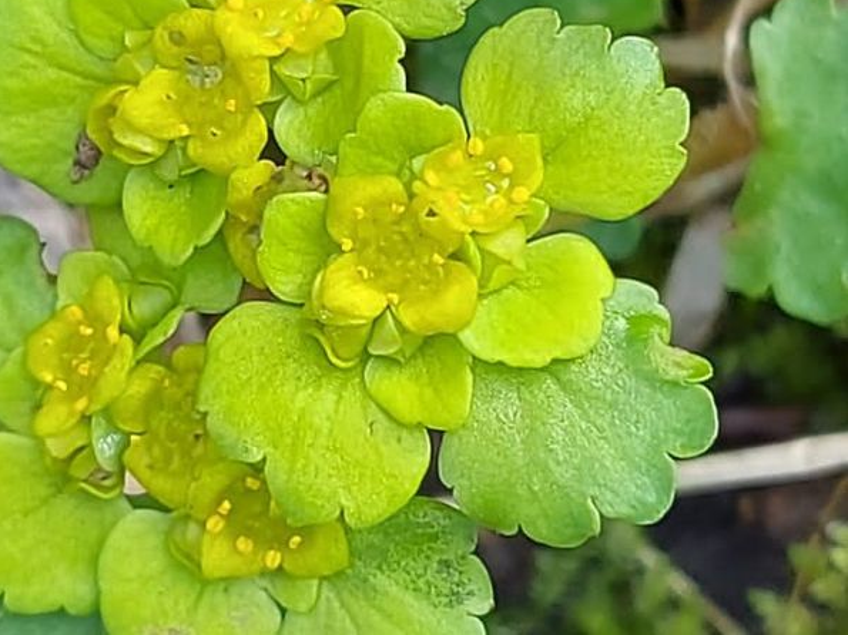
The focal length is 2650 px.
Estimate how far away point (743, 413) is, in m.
0.13
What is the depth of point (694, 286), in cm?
12.7
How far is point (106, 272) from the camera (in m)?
0.10
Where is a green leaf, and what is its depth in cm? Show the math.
Position in the image: (583, 432)
Edge pixels: (463, 508), (700, 358)
Apparent size = √((700 − 463)² + (508 − 358)²) = 280 px
Real size ≈ 1.0 cm
Distance = focal length × real size ÷ apparent size = 2650 × 1.0 ÷ 280 = 9.5 cm
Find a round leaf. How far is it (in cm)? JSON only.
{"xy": [798, 161], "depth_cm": 11.1}
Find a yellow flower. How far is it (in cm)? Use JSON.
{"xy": [187, 101], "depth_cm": 9.9}
